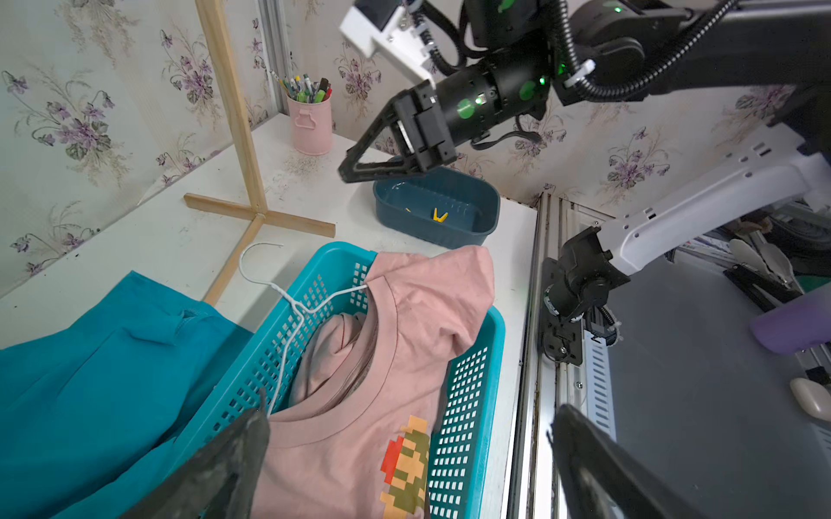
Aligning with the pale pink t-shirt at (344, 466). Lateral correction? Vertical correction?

Approximately 6.7 centimeters left and 22.4 centimeters down.

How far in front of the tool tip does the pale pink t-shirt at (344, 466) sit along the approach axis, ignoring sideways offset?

Around 11.2 centimeters forward.

